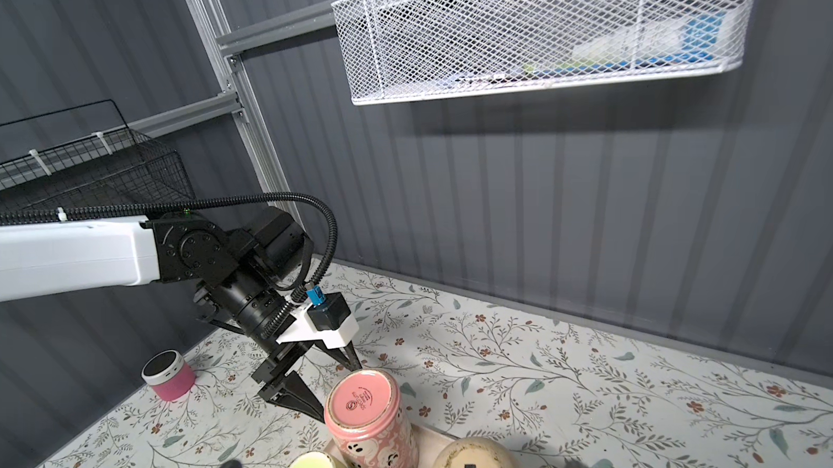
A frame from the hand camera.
Question: What would the small pink-and-white cup at pixel (x=170, y=377) measure tip to tip?
Answer: about 8.4 centimeters

Question: Depth reading at the small pink-and-white cup at pixel (x=170, y=377)?
Answer: about 59.0 centimeters

Question: What is the distance between the camera and the pink mug at pixel (x=369, y=429)?
Answer: about 35.0 centimeters

Question: Judging from the image, how far is the pink mug at pixel (x=369, y=429) from the small pink-and-white cup at pixel (x=170, y=377)?
Answer: about 43.0 centimeters

